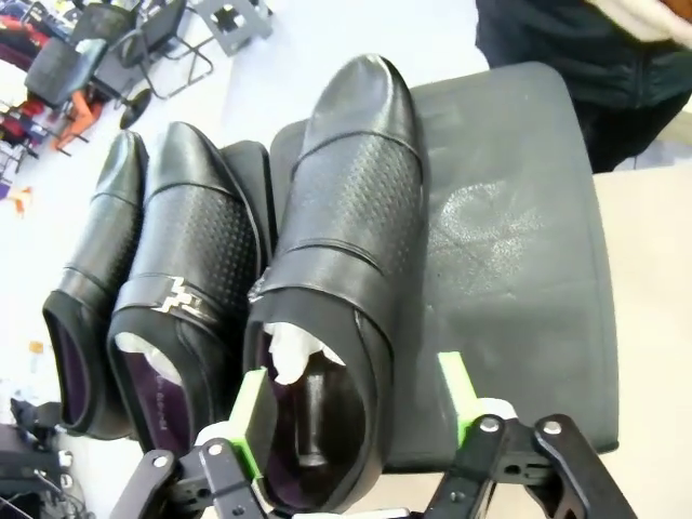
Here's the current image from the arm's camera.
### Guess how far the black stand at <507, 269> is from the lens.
That's 8.7 in.

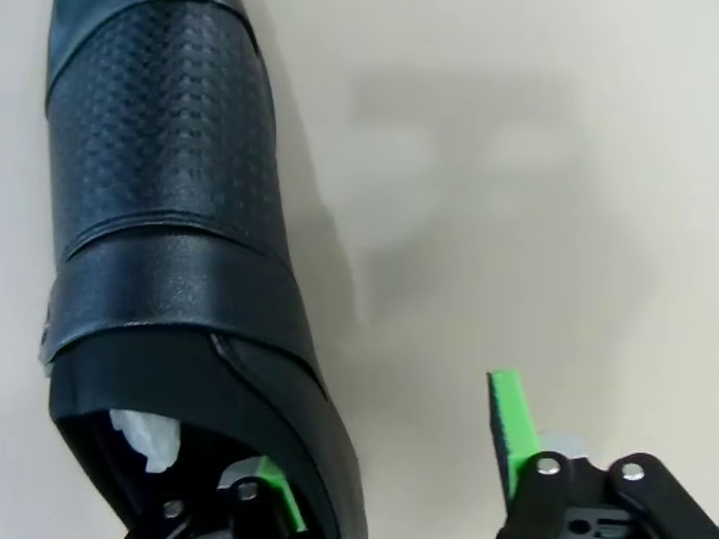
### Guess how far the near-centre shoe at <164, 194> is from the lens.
That's 4.9 in.

